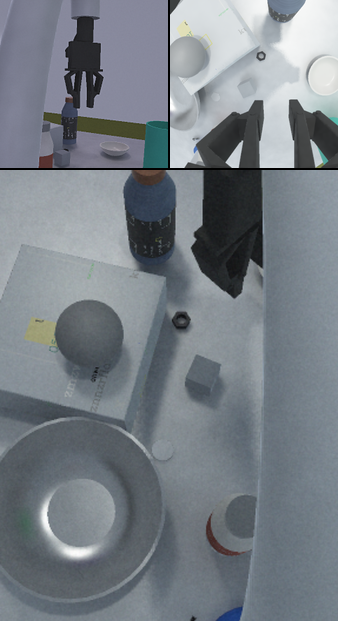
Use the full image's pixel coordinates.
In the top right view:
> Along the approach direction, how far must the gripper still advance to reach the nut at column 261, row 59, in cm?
about 11.6 centimetres
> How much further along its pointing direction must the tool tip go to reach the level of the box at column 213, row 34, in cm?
about 5.4 centimetres
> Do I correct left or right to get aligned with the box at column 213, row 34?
left
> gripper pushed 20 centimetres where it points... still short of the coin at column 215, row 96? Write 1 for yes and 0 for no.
0
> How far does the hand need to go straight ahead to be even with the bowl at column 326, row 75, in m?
about 0.124 metres
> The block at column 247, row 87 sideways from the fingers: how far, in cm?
5.2 centimetres left
